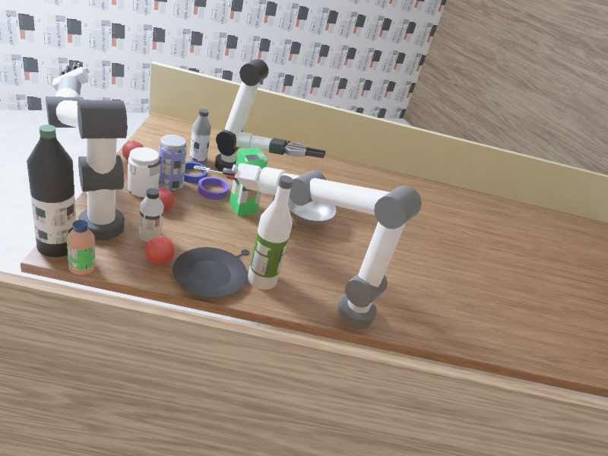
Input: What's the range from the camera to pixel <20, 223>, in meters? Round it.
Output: about 2.3 m
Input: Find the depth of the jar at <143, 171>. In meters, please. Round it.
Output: about 1.3 m
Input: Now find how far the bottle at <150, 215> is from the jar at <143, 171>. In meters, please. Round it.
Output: about 0.2 m
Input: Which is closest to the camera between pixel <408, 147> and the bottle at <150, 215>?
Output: the bottle at <150, 215>
